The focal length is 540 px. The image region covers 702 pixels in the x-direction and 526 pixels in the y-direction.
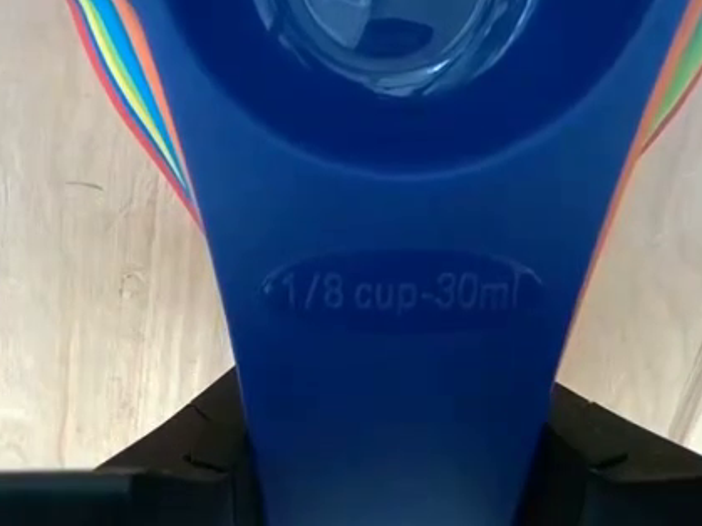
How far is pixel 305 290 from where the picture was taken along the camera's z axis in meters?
0.061

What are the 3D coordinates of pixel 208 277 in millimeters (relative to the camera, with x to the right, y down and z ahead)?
(-34, 3, 129)

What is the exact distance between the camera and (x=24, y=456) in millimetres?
139

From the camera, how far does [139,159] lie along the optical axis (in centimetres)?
12.2

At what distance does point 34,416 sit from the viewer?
0.446ft

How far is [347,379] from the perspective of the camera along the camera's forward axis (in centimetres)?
6.6

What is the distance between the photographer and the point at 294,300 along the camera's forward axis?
6.1 centimetres

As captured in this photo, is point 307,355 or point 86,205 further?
point 86,205

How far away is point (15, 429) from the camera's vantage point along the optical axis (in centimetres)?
13.7

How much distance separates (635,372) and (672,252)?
0.104ft

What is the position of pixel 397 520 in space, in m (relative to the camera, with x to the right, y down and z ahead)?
(0.007, 0.036, 0.076)

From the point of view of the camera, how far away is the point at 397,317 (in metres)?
0.062

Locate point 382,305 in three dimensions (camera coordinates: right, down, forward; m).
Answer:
(0.003, 0.005, 0.061)

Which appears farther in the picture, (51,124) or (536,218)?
(51,124)

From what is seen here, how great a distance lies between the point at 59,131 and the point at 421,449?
10.5 cm

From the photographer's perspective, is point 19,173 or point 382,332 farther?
point 19,173

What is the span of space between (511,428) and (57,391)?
0.117 metres

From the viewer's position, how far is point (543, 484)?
2.75 inches

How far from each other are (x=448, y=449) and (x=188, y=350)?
0.082 meters
